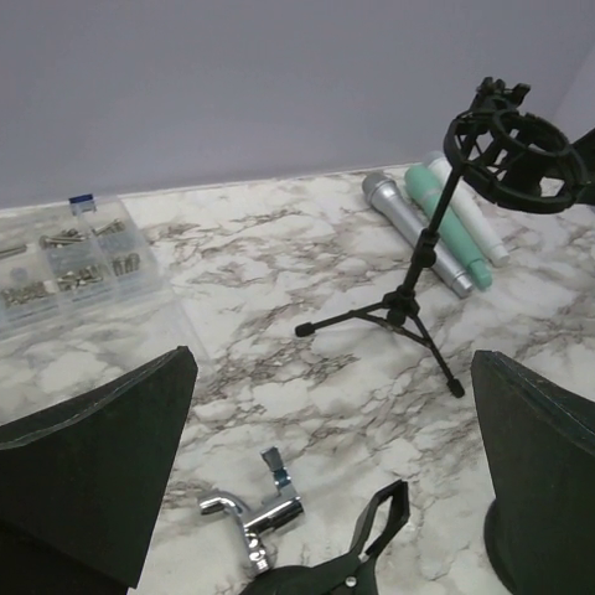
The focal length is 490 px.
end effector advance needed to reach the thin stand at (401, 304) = 25.9 centimeters
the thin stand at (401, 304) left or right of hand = Right
